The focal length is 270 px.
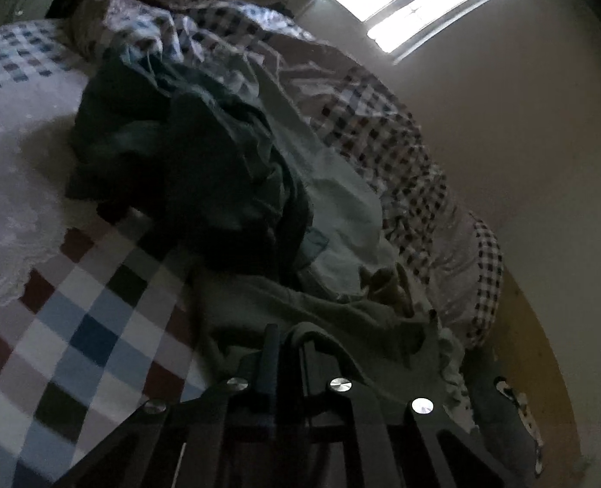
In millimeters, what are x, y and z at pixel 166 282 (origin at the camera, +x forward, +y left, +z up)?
(176, 98, -27)

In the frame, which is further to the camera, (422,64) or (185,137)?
(422,64)

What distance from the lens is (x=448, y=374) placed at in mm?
508

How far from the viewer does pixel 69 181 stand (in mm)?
149

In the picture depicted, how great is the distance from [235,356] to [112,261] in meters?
0.11

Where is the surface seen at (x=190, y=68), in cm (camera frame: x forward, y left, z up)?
(20.3, 10.4, 17.6)

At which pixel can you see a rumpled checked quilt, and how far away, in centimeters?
(394,147), 68.3 centimeters

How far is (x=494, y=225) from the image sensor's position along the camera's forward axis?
1300 millimetres

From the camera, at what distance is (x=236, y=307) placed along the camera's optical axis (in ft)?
0.62

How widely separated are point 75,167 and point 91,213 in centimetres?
5.7

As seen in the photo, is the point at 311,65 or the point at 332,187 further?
the point at 311,65

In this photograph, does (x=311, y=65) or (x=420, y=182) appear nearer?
(x=311, y=65)

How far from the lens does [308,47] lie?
531 millimetres

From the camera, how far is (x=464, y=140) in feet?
3.42

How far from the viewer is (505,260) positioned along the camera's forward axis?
3.835ft

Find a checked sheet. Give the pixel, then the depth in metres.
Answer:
(75, 332), 0.099 metres

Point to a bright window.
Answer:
[419, 5]

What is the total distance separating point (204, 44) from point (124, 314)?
47.2 centimetres

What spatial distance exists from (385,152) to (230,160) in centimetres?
59.8

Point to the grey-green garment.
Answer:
[333, 318]

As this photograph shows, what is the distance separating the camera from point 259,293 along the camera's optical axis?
0.673 feet

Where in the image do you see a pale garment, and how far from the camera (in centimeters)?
(333,198), 42.9 centimeters
